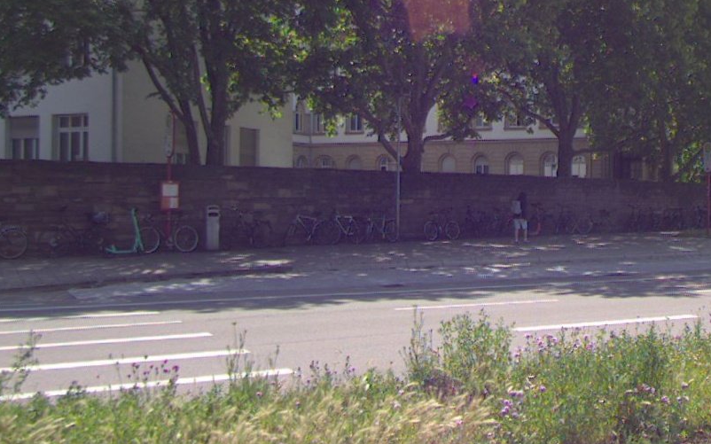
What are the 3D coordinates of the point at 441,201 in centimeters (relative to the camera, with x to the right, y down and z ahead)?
(300, -68, 2976)

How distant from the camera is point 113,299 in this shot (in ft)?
45.1

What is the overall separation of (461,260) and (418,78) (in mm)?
14805

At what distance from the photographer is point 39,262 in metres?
18.9

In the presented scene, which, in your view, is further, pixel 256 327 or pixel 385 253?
pixel 385 253

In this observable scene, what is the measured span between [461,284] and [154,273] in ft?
21.2

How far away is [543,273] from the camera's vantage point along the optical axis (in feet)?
59.3

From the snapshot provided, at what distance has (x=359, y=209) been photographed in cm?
2768

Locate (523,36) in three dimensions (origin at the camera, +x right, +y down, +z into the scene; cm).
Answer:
(413, -437, 2090)

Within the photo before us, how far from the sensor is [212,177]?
24.8 metres

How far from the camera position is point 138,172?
2366cm

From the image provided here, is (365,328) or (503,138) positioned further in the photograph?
(503,138)

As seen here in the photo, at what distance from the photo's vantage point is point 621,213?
37414 mm

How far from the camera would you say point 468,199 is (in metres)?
30.7

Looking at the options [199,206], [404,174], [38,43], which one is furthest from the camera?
[404,174]

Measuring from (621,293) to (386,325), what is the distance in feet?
16.3

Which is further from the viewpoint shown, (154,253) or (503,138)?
(503,138)

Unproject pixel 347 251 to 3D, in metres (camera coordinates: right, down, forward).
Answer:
(-0.16, 0.68, 21.47)

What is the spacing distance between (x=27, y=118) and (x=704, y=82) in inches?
989

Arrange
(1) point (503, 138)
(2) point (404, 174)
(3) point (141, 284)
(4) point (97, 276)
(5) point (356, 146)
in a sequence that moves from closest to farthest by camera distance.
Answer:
(3) point (141, 284)
(4) point (97, 276)
(2) point (404, 174)
(1) point (503, 138)
(5) point (356, 146)

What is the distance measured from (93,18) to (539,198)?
19335 millimetres

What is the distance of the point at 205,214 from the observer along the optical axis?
23.8 metres

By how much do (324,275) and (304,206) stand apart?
8.13m
